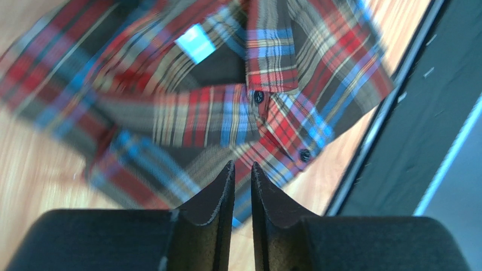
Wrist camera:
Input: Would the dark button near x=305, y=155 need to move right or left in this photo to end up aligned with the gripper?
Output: left
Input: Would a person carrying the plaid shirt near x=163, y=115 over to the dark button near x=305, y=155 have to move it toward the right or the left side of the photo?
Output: right
